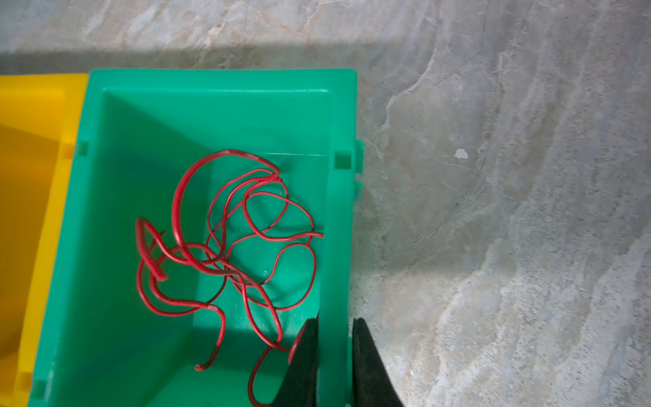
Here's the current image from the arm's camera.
**What's the camera depth reading for pixel [452, 49]?**
It's roughly 17cm from the lens.

**I'd like to know which is nearer the camera: pixel [232, 314] or the green bin at [211, 79].**
It's the green bin at [211, 79].

**Would you say pixel [602, 49] lies more than 7cm from where the camera is?**
Yes.

**How far off is pixel [223, 211] from whoever took this picture?**
About 16cm from the camera.

